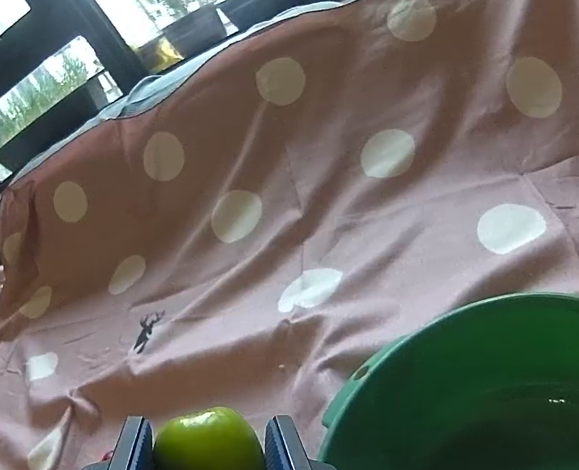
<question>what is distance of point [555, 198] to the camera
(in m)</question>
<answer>0.365 meters</answer>
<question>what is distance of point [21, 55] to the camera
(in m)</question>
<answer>1.047 meters</answer>
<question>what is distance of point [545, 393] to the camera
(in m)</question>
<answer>0.221 meters</answer>
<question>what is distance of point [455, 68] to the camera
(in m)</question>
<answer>0.474 meters</answer>
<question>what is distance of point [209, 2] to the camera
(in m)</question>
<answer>1.166 meters</answer>
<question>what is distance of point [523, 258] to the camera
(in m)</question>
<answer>0.320 meters</answer>
